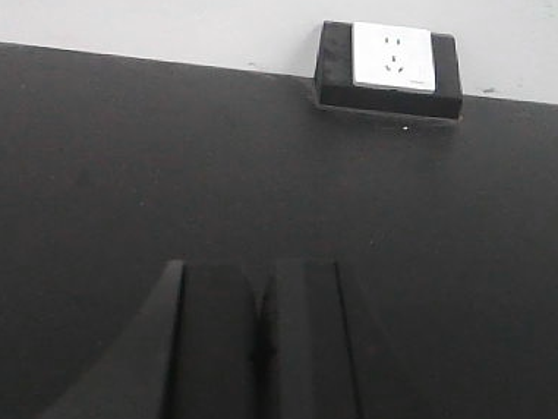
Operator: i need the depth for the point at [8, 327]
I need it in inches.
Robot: 14.8 in.
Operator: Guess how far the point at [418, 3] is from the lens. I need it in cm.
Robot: 77.5 cm.
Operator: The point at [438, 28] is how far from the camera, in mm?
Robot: 789 mm.
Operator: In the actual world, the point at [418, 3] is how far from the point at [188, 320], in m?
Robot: 0.731 m.
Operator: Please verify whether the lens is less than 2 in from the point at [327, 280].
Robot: No.
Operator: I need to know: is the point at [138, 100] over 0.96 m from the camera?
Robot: No.
